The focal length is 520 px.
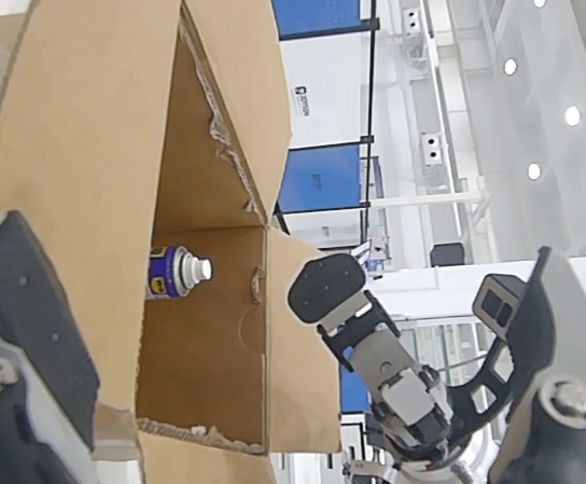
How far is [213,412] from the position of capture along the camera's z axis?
0.501 meters

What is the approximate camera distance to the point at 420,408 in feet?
1.201

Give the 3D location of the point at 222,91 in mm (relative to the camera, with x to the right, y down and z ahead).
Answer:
(-51, -112, 376)

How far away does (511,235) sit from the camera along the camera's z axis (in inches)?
284.14

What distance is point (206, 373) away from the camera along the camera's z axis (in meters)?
0.515

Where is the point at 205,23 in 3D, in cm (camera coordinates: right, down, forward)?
(-5.7, -14.4, 33.1)

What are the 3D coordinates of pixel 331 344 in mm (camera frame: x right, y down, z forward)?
(29, 75, 384)

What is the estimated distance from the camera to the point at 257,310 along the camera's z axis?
528 millimetres

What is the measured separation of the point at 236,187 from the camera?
485 millimetres

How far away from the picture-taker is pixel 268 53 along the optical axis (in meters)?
0.469

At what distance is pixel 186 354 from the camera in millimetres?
525

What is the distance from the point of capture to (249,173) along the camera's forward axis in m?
0.475
